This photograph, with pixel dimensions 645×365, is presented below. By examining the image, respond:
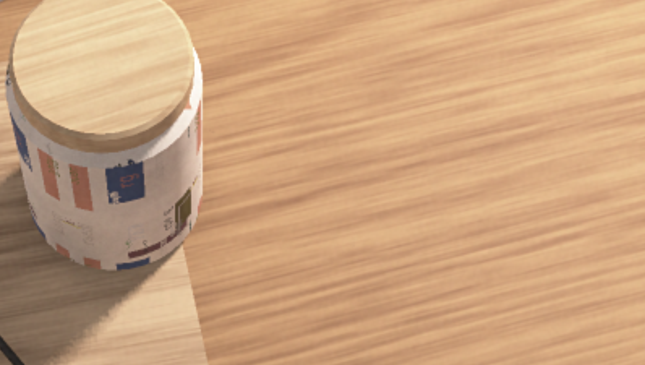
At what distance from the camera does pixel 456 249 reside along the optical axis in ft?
2.631

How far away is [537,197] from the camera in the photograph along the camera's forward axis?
0.818 m

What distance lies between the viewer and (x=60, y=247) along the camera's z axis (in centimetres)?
77.1

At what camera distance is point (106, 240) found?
0.748 m

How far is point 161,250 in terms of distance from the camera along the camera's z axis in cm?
77.4

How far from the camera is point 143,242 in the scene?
0.757 meters

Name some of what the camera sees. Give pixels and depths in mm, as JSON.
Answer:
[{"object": "jar", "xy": [107, 124], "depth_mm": 673}]

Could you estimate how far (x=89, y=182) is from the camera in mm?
697

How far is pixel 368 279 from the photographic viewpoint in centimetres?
79.1
